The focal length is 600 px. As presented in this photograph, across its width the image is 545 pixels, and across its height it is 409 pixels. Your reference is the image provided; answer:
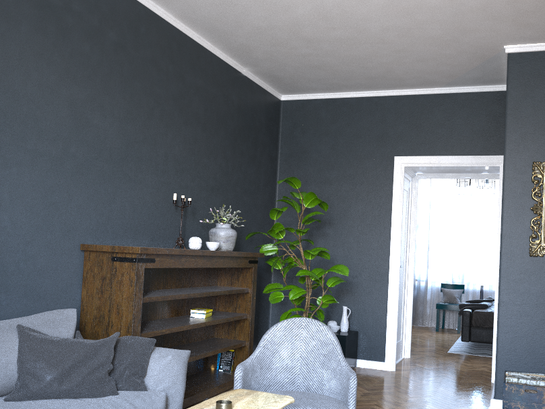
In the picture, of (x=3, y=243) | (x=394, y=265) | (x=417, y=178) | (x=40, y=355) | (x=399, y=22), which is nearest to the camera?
(x=40, y=355)

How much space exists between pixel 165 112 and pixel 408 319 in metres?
3.98

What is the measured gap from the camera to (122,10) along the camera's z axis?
4.28 m

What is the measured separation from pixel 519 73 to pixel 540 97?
0.27m

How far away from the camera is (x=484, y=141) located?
6.07 meters

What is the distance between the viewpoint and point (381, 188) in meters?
6.44

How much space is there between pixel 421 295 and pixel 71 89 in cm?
822

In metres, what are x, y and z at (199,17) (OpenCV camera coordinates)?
(-0.57, -1.47, 4.80)

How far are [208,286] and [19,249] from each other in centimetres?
213

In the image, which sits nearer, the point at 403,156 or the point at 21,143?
the point at 21,143

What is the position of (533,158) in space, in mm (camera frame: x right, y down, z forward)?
(2132, -380, 4821)

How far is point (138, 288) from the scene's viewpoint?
3757 millimetres

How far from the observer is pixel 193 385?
4746 millimetres

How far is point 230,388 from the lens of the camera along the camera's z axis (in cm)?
507

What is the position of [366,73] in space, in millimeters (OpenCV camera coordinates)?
(929, -1298, 5937)

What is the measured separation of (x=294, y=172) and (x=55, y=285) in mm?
3630

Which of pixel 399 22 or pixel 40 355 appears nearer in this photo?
pixel 40 355

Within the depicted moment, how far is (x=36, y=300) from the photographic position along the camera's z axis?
3.55 metres

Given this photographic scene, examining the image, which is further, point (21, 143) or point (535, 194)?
point (535, 194)

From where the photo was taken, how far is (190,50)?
5.13 meters

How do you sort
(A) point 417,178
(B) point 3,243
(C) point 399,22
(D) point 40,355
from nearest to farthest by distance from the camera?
(D) point 40,355, (B) point 3,243, (C) point 399,22, (A) point 417,178

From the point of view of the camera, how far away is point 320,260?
6.63 metres

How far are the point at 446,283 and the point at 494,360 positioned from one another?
472 cm
